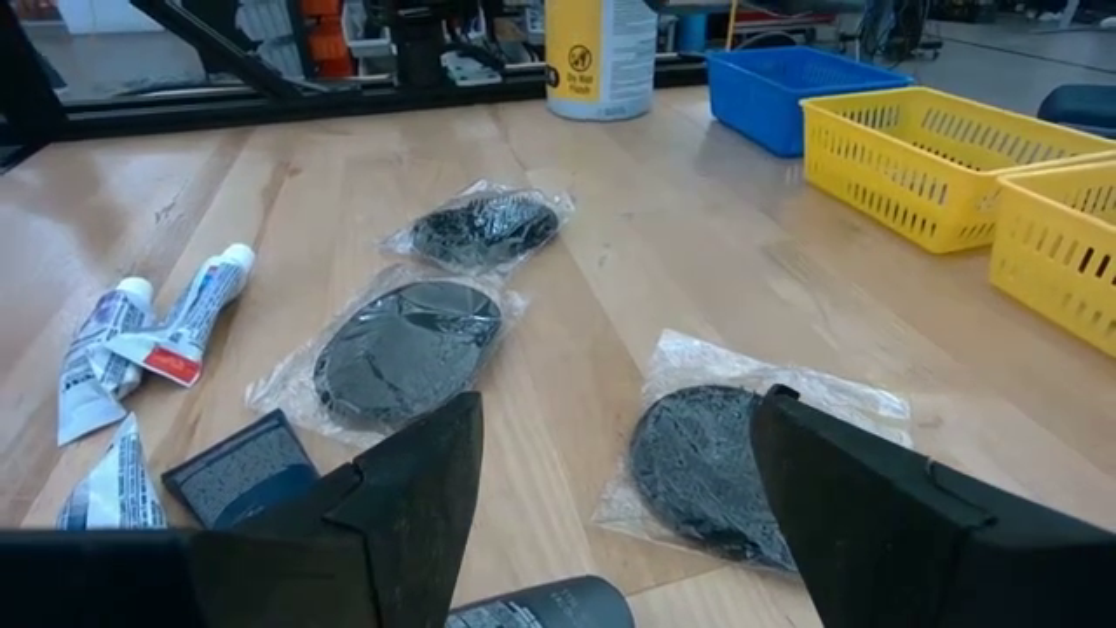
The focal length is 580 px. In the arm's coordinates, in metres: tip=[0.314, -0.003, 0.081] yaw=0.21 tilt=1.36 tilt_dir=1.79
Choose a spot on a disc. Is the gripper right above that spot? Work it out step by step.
Disc: at (694, 473)
Spot straight below the gripper: below the image
Gap right in the image ≈ 0.034 m
Gap up in the image ≈ 0.057 m
Image right, in the arm's axes = (cos(yaw), sin(yaw)) = (cos(0.21), sin(0.21)) = (0.978, 0.208)
Image up, in the arm's axes = (-sin(yaw), cos(yaw)) = (-0.208, 0.978)
Move = gap right · image right + gap up · image up = 0.034 · (0.978, 0.208) + 0.057 · (-0.208, 0.978) = (0.021, 0.063) m
Goal = tip + move = (0.314, -0.003) + (0.021, 0.063) = (0.335, 0.060) m
Length of the move = √(0.021² + 0.063²) = 0.066 m
Lined up (within 0.02 m)? 0.066 ≥ 0.02, so no
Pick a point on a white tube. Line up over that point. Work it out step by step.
White tube: at (98, 377)
Spot straight below the gripper: below the image
Gap right in the image ≈ -0.207 m
Gap up in the image ≈ 0.105 m
Image right, in the arm's axes = (cos(yaw), sin(yaw)) = (cos(0.21), sin(0.21)) = (0.978, 0.208)
Image up, in the arm's axes = (-sin(yaw), cos(yaw)) = (-0.208, 0.978)
Move = gap right · image right + gap up · image up = -0.207 · (0.978, 0.208) + 0.105 · (-0.208, 0.978) = (-0.224, 0.060) m
Goal = tip + move = (0.314, -0.003) + (-0.224, 0.060) = (0.090, 0.057) m
Length of the move = √((-0.224)² + 0.060²) = 0.232 m
Lined up before the move (within 0.02 m)? 0.232 ≥ 0.02, so no
